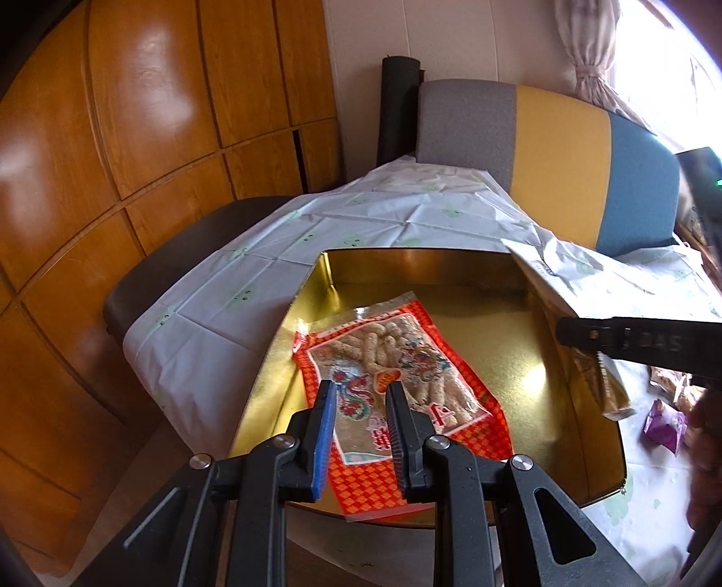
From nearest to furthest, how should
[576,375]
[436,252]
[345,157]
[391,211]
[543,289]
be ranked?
1. [543,289]
2. [576,375]
3. [436,252]
4. [391,211]
5. [345,157]

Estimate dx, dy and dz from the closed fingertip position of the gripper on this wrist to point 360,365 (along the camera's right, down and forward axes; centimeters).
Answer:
(0.2, 1.0, 11.8)

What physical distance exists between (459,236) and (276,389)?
0.37 m

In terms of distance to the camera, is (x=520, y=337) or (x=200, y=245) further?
(x=200, y=245)

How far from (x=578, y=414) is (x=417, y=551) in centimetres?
17.7

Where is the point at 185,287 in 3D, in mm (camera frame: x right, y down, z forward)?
(-297, -48, 410)

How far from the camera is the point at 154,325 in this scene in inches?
13.53

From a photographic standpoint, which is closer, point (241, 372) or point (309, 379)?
point (309, 379)

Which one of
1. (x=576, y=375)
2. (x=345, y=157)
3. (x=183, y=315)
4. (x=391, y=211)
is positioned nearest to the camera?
(x=576, y=375)

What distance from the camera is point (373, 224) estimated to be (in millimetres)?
482

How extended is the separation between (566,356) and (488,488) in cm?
22.8

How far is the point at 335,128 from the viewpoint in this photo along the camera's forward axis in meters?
1.20

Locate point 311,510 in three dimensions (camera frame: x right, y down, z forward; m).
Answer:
(-0.034, 0.140, 0.162)

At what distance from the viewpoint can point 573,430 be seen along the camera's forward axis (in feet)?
0.57

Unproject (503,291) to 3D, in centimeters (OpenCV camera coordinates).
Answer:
(18.2, -3.0, 31.6)

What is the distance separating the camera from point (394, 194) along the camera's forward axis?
1.906ft

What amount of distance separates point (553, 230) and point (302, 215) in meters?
0.86

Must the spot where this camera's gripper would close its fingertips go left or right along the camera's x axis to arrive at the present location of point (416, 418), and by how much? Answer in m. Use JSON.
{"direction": "right", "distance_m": 0.021}

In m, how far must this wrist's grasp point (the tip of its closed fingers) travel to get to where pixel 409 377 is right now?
0.10

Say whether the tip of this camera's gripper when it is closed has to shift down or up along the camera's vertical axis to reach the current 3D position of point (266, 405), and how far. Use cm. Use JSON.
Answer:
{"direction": "down", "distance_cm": 3.8}

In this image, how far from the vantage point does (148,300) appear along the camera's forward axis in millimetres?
407

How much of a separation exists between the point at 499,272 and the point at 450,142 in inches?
31.67

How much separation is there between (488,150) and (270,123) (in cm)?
81.8

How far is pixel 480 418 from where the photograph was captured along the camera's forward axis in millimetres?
189

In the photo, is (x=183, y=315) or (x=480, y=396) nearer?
(x=480, y=396)

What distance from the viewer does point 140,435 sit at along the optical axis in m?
0.70

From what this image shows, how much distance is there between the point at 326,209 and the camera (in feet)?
1.84
